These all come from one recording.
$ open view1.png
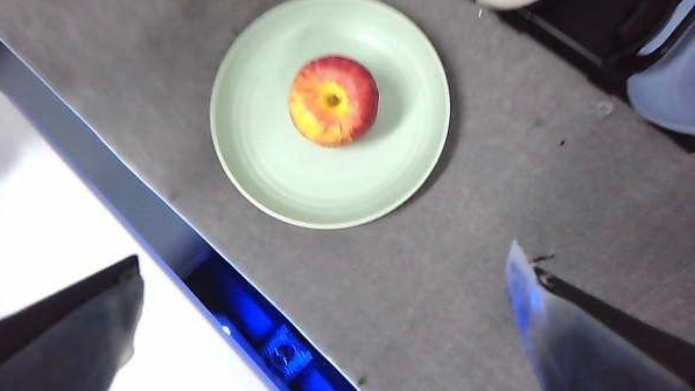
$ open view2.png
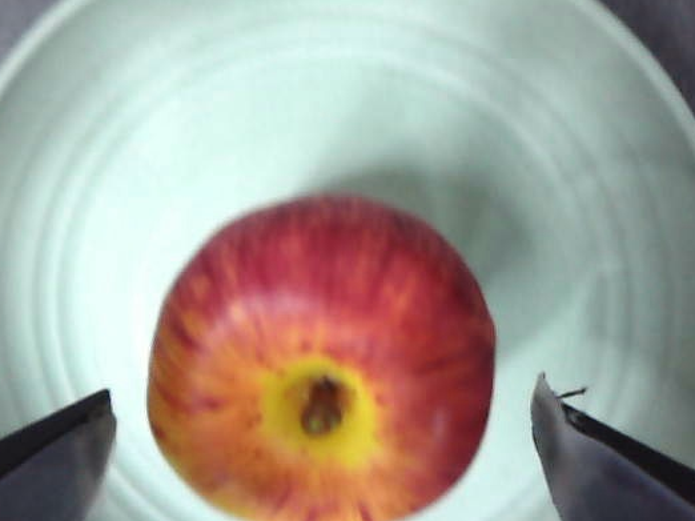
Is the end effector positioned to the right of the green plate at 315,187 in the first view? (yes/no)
yes
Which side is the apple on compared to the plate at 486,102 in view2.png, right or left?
left
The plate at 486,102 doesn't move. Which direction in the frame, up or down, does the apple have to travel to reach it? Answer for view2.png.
up
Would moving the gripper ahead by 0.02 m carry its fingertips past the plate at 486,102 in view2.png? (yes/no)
no
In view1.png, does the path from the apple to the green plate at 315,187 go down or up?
down
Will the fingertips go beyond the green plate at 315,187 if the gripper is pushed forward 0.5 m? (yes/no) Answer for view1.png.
yes
